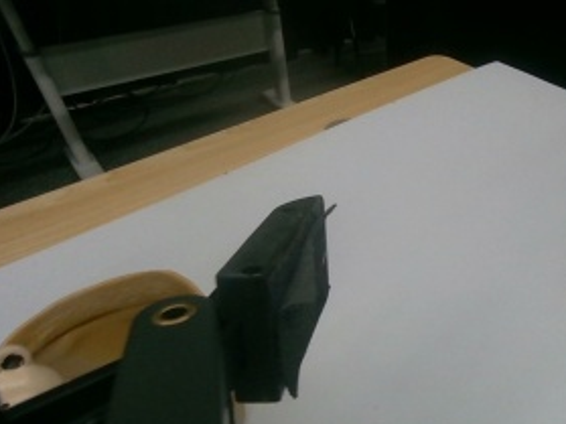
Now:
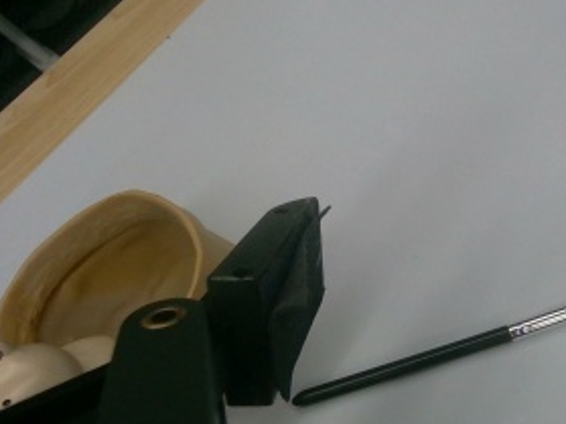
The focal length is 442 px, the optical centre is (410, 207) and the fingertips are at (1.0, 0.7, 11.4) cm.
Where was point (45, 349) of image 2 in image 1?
[52, 372]
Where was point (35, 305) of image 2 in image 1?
[38, 343]
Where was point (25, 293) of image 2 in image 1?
[37, 329]
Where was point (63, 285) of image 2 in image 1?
[66, 335]
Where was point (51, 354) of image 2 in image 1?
[56, 376]
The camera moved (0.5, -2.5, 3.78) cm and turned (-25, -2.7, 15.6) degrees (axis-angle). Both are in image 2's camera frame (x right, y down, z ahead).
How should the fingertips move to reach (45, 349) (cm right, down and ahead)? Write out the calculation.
Match in image 1: (52, 372)
Lens distortion: small
With the camera's turn undone = (52, 372) rotated by (25, 2.7, -15.6) degrees = (142, 247)
Shift in y = 247 - 349 = -102 px
Pixels from centre = 247 - 207 = 40 px
Depth = (focal length * move down - pixels from centre * move ahead) / shift = (442 * (-2.5) - 40 * 3.78) / (-102) = (-1105 - 151.2) / (-102) = -1256.2 / (-102) = 12.3 cm
Right of the camera: about -10.3 cm
Down from the camera: about 4.0 cm
From the fingertips = (right, down, depth) - fingertips = (-10.3, 4.0, 12.3) - (1.0, 0.7, 11.4) = (-11.3, 3.3, 0.9) cm
Between the fingers? no
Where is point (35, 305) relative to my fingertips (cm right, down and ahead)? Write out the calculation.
Match in image 1: (38, 343)
Lens distortion: small
With the camera's turn undone = (38, 343) rotated by (25, 2.7, -15.6) degrees = (118, 229)
Shift in x = 118 - 35 = 83 px
Pixels from centre = 118 - 410 = -292 px
Depth = (focal length * move right - pixels from centre * move ahead) / shift = (442 * 0.5 - (-292) * 3.78) / 83 = (221 - (-1103.76)) / 83 = 1324.76 / 83 = 16.0 cm
Right of the camera = (x - centre x) * depth / focal length = (35 - 410) * 16.0 / 442 = -13.6 cm
Down from the camera = (y - centre y) * depth / focal length = (305 - 207) * 16.0 / 442 = 3.5 cm
From the fingertips = (right, down, depth) - fingertips = (-13.6, 3.5, 16.0) - (1.0, 0.7, 11.4) = (-14.6, 2.8, 4.6) cm
Between the fingers? no
